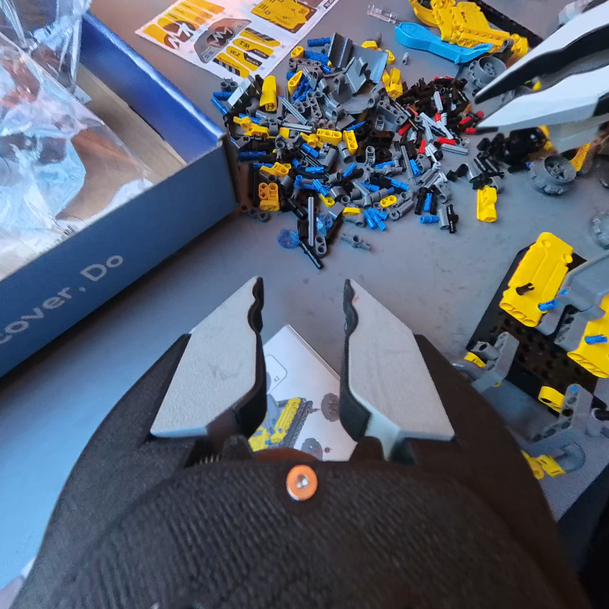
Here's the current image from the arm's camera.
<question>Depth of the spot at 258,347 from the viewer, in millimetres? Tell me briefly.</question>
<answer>The depth of the spot at 258,347 is 88 mm.</answer>
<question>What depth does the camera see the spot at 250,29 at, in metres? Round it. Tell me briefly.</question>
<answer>The spot at 250,29 is at a depth of 0.26 m.</answer>
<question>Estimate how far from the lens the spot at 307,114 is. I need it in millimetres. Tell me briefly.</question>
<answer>From the viewpoint of this photo, the spot at 307,114 is 232 mm away.</answer>
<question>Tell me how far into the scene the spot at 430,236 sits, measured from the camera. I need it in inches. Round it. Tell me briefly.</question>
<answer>The distance from the camera to the spot at 430,236 is 8 in.</answer>
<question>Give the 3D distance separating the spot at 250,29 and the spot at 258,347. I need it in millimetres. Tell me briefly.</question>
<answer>Measured point to point, the spot at 250,29 and the spot at 258,347 are 344 mm apart.</answer>
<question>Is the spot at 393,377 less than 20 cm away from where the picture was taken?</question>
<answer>Yes.</answer>
